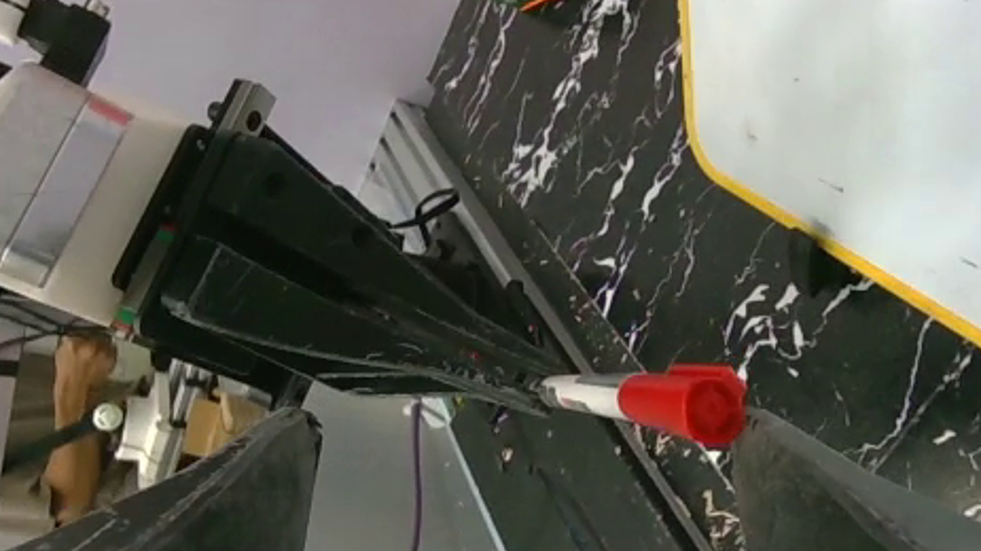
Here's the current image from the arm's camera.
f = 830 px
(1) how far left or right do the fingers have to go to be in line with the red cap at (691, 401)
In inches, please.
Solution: Close to 1.2 inches right.
